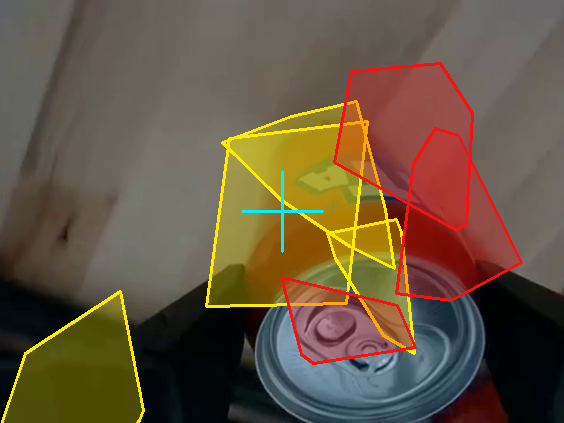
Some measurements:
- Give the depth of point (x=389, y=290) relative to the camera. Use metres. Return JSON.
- {"result_m": 0.088}
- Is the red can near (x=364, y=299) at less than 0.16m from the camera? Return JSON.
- {"result": true}
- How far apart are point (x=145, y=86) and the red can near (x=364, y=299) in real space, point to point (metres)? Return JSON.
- {"result_m": 0.148}
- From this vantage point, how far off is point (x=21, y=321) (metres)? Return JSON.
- {"result_m": 0.221}
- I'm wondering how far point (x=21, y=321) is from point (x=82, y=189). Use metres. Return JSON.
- {"result_m": 0.085}
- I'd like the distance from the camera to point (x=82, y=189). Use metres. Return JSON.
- {"result_m": 0.204}
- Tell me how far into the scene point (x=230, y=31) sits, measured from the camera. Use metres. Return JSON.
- {"result_m": 0.172}
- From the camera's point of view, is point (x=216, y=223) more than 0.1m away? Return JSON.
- {"result": true}
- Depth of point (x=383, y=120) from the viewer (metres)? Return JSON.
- {"result_m": 0.190}
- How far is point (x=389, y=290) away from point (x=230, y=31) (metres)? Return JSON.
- {"result_m": 0.139}
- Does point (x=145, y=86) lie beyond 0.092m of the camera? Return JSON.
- {"result": true}
